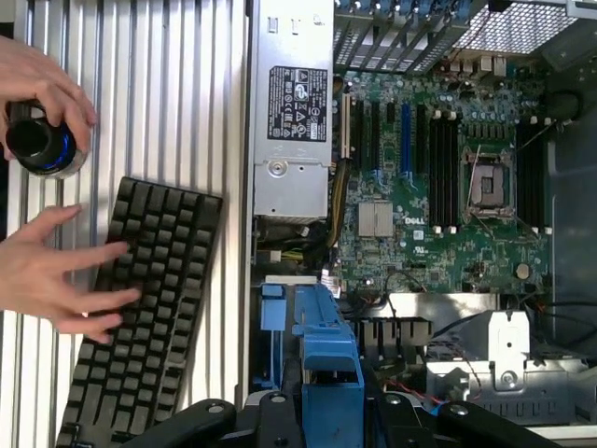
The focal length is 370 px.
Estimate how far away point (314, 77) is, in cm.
31.8
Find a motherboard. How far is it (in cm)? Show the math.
Pixel: (446, 214)
Endpoints: (443, 73), (443, 292)
Span in the image = 292 − 73 = 219 px
Actual span ≈ 29.1 cm
Distance = focal length × actual span ÷ span in the image = 370 × 29.1 ÷ 219 = 49.2 cm
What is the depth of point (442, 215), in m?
0.478
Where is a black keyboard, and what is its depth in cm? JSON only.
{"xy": [125, 387], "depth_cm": 42.3}
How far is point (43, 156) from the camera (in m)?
0.404
